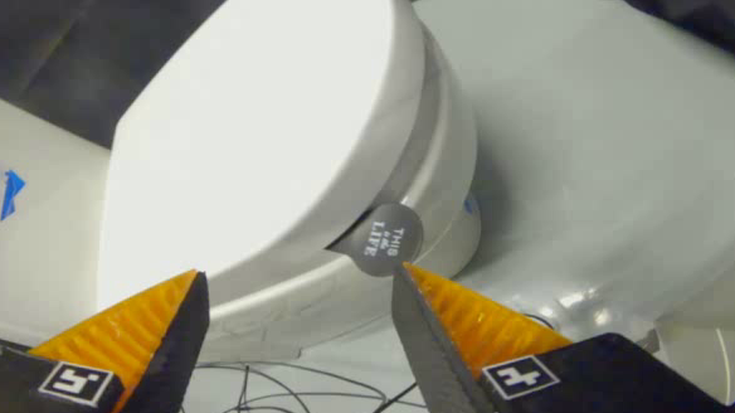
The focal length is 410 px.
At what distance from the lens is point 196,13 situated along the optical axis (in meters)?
0.84

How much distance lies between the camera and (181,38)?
2.904ft

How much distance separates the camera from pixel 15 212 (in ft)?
1.23

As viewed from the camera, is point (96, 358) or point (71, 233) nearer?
point (96, 358)

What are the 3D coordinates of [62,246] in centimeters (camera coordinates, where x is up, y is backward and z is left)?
(-8.7, -42.3, 38.8)

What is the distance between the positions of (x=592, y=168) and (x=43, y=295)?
2.364 ft

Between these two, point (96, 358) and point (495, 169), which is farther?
point (495, 169)

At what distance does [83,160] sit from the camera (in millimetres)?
520

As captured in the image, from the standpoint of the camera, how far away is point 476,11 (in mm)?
690

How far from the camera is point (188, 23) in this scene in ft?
2.79

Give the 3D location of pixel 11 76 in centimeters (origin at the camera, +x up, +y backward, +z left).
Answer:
(33.8, -71.7, 94.6)

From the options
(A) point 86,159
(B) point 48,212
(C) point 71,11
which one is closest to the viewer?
(B) point 48,212

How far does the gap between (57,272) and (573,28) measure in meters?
0.88

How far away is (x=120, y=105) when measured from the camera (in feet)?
3.24

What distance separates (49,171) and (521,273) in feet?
2.21

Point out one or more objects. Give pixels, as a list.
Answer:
- toilet lid (266, 121)

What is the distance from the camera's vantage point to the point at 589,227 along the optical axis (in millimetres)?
472

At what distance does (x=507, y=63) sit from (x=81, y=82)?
41.64 inches
